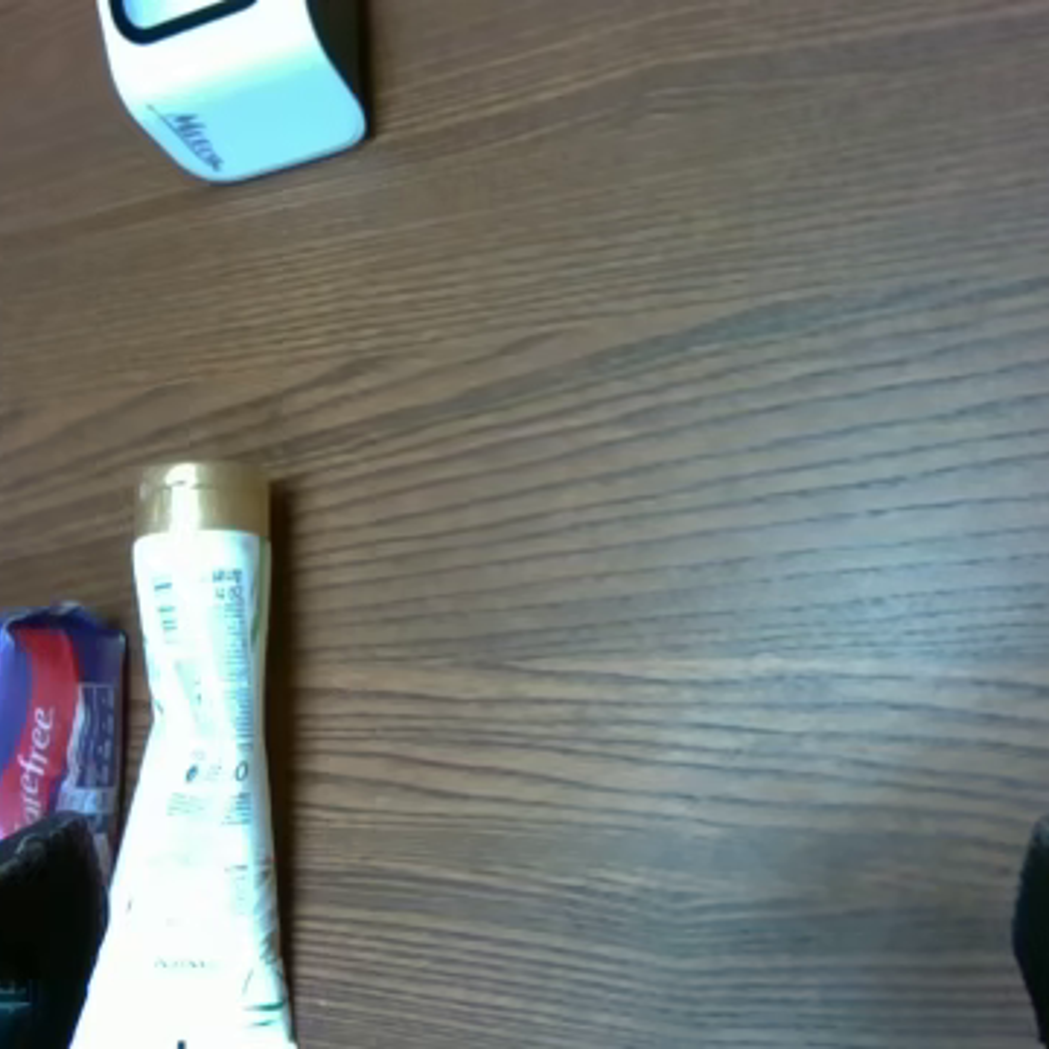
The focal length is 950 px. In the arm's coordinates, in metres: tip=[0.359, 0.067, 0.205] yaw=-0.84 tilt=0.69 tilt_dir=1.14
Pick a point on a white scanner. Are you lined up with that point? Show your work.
White scanner: pixel (234, 71)
Where the gripper would land if lowered straight down: (771, 764)
Error right in the image ≈ -0.183 m
Error up in the image ≈ 0.250 m
Image right, in the arm's axes = (cos(yaw), sin(yaw)) = (cos(-0.84), sin(-0.84)) = (0.667, -0.745)
Image up, in the arm's axes = (-sin(yaw), cos(yaw)) = (0.745, 0.667)
Move = error right × image right + error up × image up = -0.183 × (0.667, -0.745) + 0.250 × (0.745, 0.667) = (0.064, 0.303) m
Target = tip + move = (0.359, 0.067) + (0.064, 0.303) = (0.423, 0.370) m
Distance to move = √(0.064² + 0.303²) = 0.310 m
Lined up (within 0.02 m)? 0.310 ≥ 0.02, so no
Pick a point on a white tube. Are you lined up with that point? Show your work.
White tube: pixel (190, 971)
Where the gripper would land if lowered straight down: (771, 764)
Error right in the image ≈ -0.186 m
Error up in the image ≈ -0.070 m
Image right, in the arm's axes = (cos(yaw), sin(yaw)) = (cos(-0.84), sin(-0.84)) = (0.667, -0.745)
Image up, in the arm's axes = (-sin(yaw), cos(yaw)) = (0.745, 0.667)
Move = error right × image right + error up × image up = -0.186 × (0.667, -0.745) + (-0.070) × (0.745, 0.667) = (-0.176, 0.092) m
Target = tip + move = (0.359, 0.067) + (-0.176, 0.092) = (0.183, 0.159) m
Distance to move = √((-0.176)² + 0.092²) = 0.199 m
Lined up (within 0.02 m)? 0.199 ≥ 0.02, so no
